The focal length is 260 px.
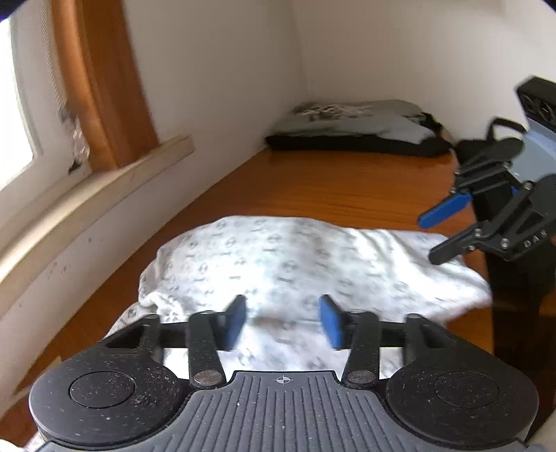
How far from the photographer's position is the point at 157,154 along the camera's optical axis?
311 mm

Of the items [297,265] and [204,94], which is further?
[204,94]

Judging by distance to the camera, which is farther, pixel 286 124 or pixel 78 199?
pixel 286 124

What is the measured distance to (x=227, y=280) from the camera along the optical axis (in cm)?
22.0

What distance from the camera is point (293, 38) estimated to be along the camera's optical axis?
0.606 meters

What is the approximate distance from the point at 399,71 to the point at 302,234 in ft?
2.260

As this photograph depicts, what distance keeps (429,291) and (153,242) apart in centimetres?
35.3

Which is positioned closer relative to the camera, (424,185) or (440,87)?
(424,185)

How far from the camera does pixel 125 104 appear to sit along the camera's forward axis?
0.269 meters

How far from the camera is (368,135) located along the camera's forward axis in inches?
19.25

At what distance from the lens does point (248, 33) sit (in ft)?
1.483

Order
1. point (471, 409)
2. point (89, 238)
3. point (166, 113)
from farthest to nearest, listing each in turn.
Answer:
point (166, 113), point (89, 238), point (471, 409)

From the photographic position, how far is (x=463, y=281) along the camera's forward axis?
0.172 m

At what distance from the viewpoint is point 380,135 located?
0.479m

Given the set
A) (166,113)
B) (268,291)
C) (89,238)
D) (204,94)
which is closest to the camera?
(268,291)

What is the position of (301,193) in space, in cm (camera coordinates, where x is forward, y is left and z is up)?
(39.8, -2.6, 6.8)

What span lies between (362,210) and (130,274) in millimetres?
321

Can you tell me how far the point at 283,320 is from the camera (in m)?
0.177

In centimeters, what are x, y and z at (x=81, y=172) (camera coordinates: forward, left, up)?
(31.8, 32.6, 10.5)

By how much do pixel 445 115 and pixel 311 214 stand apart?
638mm

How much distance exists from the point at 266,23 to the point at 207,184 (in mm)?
449

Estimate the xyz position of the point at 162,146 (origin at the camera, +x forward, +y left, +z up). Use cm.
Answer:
(33.3, 17.5, 13.2)

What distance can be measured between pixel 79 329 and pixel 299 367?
273 millimetres
